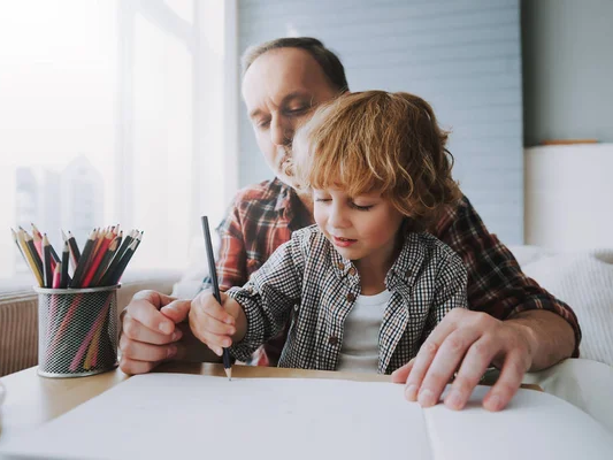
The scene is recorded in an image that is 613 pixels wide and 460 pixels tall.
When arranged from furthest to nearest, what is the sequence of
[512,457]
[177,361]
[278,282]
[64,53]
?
1. [64,53]
2. [278,282]
3. [177,361]
4. [512,457]

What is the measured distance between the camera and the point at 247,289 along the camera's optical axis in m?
0.75

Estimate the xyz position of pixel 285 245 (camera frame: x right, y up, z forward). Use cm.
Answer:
(-3, -3, 83)

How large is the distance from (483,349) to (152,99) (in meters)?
2.28

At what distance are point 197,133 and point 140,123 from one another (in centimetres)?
44

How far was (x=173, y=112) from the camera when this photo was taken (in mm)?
2619

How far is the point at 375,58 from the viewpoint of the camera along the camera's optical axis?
2698mm

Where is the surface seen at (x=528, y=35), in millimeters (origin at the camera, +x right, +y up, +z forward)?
(1177, 1033, 2612)

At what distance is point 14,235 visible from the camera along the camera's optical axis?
589 millimetres

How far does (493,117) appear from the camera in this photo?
99.8 inches

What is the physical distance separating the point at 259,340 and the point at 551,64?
2.51m

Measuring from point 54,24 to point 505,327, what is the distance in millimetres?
1863

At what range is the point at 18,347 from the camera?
815mm

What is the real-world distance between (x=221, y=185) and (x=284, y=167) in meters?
1.81

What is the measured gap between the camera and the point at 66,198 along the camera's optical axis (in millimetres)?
1913

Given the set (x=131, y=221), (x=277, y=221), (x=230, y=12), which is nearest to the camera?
(x=277, y=221)

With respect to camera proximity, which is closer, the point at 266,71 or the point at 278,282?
the point at 278,282

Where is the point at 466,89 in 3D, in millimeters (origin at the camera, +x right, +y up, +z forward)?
(834, 735, 2578)

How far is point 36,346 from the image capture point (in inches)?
33.6

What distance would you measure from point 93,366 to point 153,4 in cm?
229

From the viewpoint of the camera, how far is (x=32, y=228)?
61cm

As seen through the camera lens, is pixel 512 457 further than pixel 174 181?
No

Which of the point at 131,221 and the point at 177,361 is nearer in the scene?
the point at 177,361
